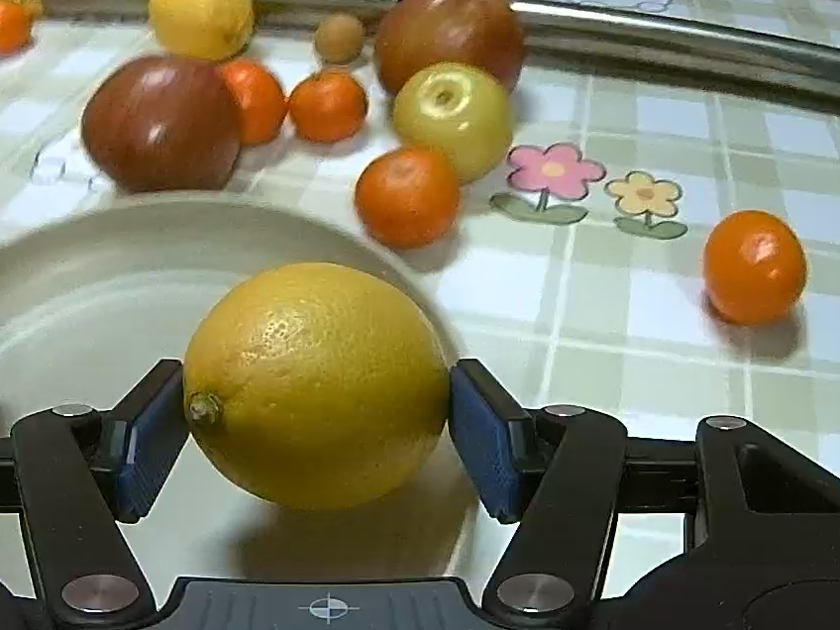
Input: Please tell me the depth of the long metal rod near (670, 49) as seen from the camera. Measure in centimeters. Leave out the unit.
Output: 33.2
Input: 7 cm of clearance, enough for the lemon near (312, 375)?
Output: yes
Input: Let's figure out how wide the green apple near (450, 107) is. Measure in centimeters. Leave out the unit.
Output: 4.6
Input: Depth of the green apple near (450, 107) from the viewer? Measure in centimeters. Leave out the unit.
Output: 27.4
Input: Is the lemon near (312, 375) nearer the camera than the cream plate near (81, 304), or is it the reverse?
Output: lemon
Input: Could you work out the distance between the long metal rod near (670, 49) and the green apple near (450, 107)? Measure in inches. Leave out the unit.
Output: 5.6
